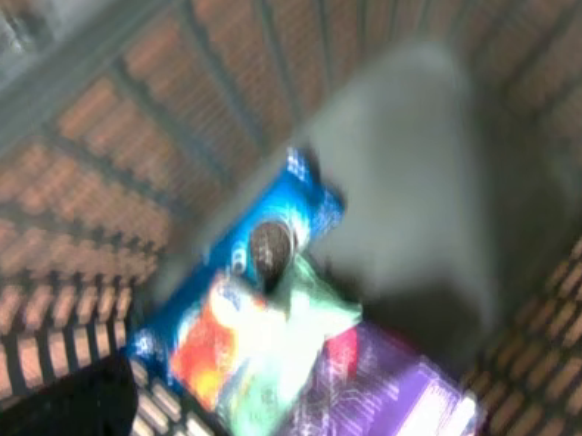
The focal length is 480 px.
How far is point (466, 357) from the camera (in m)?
0.381
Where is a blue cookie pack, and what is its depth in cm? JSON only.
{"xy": [295, 211], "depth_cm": 36.5}
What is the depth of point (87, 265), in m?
0.283
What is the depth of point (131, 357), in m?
0.359
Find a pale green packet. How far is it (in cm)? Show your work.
Location: (263, 388)
Edge pixels: (231, 430), (328, 286)
Size in the image = sqrt((328 - 231)^2 + (430 - 286)^2) = 174 px
True size: about 12.2 cm
Depth = focal length * true size / size in the image = 480 * 12.2 / 174 = 33.7 cm
